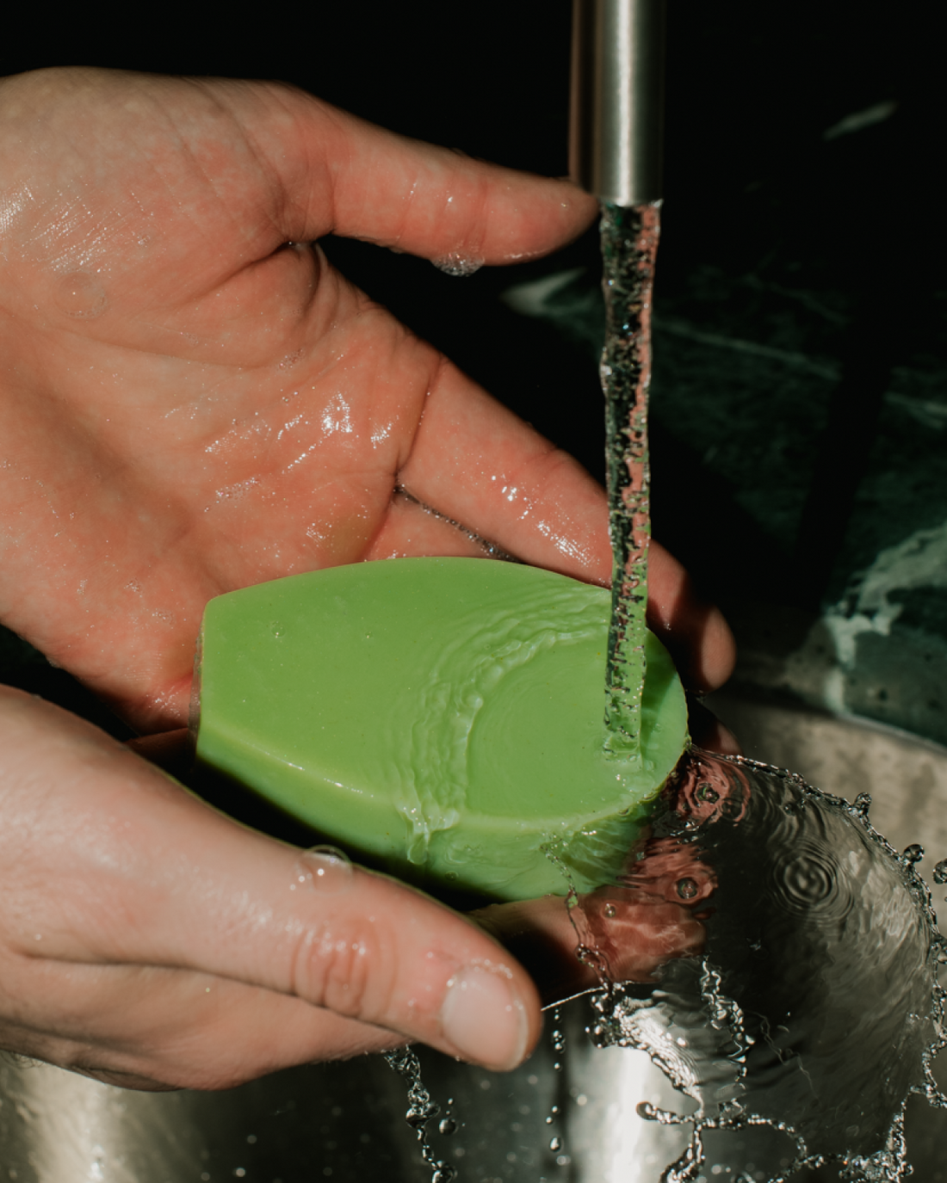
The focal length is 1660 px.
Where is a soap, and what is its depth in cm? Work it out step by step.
Location: (437, 718)
Edges: (199, 655), (665, 779)
Apparent size = sqrt((665 - 199)^2 + (779 - 655)^2) = 482 px
Actual size: about 8.2 cm
Distance from the camera = focal length * actual size / apparent size = 1660 * 8.2 / 482 = 28.2 cm
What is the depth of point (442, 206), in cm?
33.3
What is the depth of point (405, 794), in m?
0.268
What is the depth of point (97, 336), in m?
0.319
